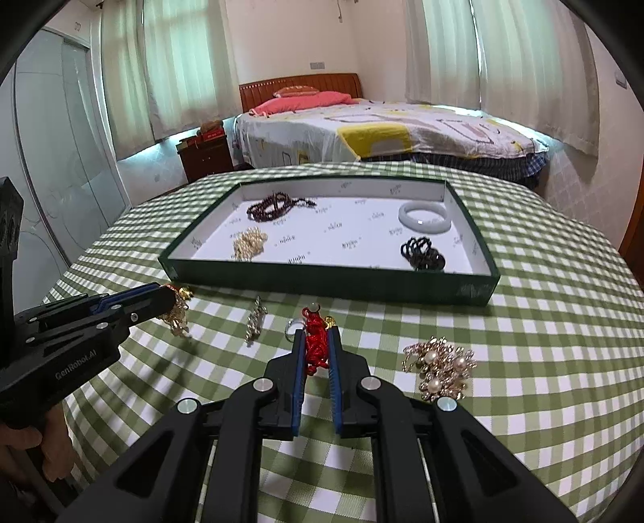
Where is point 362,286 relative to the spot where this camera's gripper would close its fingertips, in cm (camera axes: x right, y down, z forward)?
(3.6, -2.9, 6.1)

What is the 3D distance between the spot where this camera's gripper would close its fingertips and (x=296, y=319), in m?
0.07

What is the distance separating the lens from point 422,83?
140.0 cm

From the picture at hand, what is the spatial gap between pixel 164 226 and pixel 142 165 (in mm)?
2327

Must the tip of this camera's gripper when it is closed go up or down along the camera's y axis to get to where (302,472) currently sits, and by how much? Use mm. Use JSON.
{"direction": "down", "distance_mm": 74}

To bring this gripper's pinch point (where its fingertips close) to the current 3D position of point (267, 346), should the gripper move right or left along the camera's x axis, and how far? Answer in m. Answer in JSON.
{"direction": "left", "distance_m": 0.037}

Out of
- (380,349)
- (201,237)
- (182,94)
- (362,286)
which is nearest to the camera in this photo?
(380,349)

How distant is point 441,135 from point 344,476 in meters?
0.84

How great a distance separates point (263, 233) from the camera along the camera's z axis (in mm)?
289

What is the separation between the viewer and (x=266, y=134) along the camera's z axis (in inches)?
41.84

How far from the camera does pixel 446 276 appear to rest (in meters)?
0.16

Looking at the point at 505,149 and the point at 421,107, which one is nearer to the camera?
the point at 505,149

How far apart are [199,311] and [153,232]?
26.6 cm

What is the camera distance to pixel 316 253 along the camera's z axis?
0.26m

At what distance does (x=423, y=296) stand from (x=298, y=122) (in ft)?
2.47

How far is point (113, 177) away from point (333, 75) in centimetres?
256.7

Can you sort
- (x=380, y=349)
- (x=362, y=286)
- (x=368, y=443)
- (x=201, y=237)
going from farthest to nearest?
(x=201, y=237)
(x=362, y=286)
(x=380, y=349)
(x=368, y=443)

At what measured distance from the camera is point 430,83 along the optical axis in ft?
4.32

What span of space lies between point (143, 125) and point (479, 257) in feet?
8.52

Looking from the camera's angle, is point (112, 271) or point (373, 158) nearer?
point (112, 271)

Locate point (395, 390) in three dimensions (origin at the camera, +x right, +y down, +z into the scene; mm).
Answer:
(27, 38, 73)

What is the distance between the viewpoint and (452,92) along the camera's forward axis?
1.20 meters

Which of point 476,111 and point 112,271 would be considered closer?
point 112,271

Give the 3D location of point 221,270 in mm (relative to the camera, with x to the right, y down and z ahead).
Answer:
(-84, -6, 215)

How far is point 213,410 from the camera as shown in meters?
0.07

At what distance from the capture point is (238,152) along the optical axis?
7.154 ft

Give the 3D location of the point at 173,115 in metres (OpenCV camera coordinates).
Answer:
(-1.316, -1.506, 1.657)
